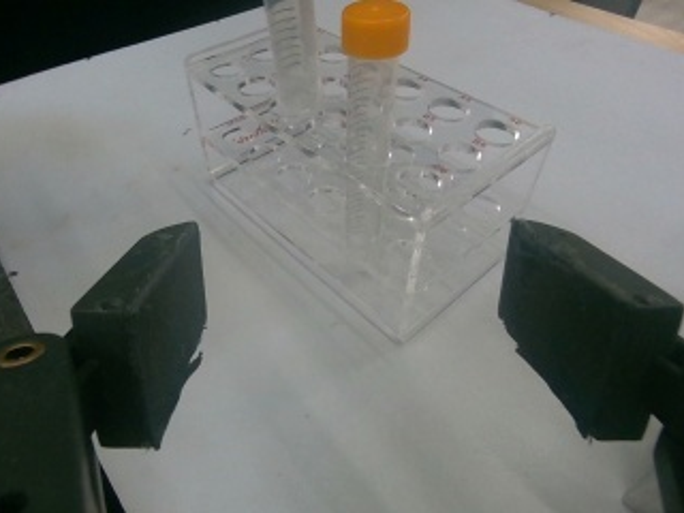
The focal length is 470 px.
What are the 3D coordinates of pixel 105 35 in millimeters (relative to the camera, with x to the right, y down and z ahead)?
(-455, -427, 869)

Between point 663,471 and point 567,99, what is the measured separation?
1.090 ft

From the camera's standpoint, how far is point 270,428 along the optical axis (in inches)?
6.94

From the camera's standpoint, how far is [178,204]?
26.2cm

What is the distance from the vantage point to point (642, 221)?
0.26m

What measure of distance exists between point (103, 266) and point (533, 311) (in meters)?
0.21

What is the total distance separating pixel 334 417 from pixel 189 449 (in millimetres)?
56

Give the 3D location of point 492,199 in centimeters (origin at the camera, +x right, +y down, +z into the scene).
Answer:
(6.9, -2.6, 21.7)

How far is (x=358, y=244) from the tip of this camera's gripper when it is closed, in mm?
89

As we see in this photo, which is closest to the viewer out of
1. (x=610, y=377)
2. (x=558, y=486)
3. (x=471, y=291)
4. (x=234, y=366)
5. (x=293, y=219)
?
(x=610, y=377)

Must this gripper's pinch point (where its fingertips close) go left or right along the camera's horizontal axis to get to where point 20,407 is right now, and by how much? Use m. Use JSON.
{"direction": "left", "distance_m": 0.043}

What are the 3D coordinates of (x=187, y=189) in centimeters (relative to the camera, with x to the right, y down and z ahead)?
(-9.2, -4.0, 27.0)

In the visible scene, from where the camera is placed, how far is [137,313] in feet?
0.22

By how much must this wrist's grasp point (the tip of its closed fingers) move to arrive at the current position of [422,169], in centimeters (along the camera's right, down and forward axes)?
(2.6, -3.8, 5.9)

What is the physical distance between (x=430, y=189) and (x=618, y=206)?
0.16 m

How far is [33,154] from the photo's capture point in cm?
29.1

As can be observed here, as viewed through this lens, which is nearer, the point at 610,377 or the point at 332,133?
the point at 610,377

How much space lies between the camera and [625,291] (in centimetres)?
7.4

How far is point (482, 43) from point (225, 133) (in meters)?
0.27

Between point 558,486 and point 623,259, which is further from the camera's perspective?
point 623,259

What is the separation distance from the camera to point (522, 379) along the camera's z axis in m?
0.19

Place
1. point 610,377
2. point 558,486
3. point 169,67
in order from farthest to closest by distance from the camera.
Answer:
point 169,67 > point 558,486 > point 610,377

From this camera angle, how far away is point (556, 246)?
0.09 meters

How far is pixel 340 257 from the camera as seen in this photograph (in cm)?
22.7

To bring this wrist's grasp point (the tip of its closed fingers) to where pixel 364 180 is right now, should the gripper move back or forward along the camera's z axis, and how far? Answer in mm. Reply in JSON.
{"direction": "forward", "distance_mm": 57}

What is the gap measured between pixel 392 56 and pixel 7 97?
34.0 cm

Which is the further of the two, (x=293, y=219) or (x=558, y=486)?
(x=293, y=219)
